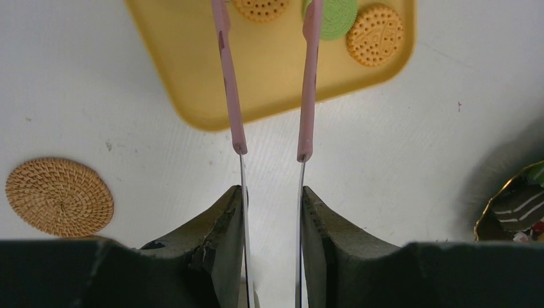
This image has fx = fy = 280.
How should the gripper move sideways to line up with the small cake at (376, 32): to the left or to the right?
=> Right.
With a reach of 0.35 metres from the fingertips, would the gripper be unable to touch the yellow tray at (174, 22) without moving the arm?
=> No.
